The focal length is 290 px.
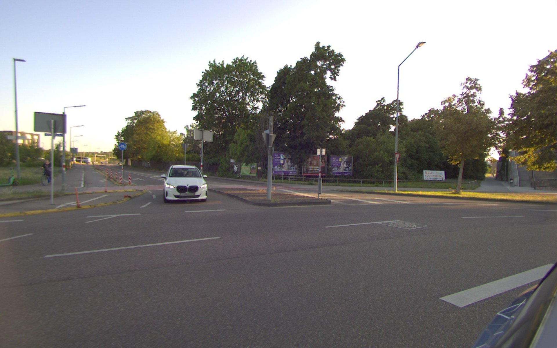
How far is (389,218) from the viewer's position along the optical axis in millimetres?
9024

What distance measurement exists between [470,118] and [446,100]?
3.51 meters

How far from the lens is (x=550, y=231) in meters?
7.58

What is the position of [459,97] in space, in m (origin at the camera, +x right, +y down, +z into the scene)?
(14.15, -5.38, 22.07)

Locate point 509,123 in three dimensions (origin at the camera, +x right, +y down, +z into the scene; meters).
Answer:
(19.56, -3.74, 24.00)

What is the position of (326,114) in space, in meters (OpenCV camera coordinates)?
(5.47, -5.75, 30.39)

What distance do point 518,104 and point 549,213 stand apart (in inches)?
612

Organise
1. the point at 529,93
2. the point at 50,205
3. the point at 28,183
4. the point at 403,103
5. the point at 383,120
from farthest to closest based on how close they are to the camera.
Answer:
the point at 403,103 > the point at 383,120 > the point at 529,93 > the point at 28,183 > the point at 50,205

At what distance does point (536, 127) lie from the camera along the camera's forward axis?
22136 millimetres

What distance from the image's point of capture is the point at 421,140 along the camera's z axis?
2136 inches

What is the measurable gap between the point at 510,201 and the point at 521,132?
917 cm

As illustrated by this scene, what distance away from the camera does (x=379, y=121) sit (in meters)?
49.1

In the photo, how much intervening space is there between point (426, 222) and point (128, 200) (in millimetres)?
11547

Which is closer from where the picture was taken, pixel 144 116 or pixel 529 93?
pixel 529 93

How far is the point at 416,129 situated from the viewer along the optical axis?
62084 millimetres

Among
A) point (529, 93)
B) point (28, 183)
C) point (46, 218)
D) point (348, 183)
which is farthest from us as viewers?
point (348, 183)

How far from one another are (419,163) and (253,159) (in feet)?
123

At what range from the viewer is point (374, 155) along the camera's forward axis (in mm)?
37371

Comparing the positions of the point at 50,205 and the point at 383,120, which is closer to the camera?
the point at 50,205

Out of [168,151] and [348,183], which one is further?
[168,151]

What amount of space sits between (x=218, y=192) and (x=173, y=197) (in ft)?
15.7

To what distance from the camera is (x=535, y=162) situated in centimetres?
2293

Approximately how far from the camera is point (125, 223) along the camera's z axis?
764cm
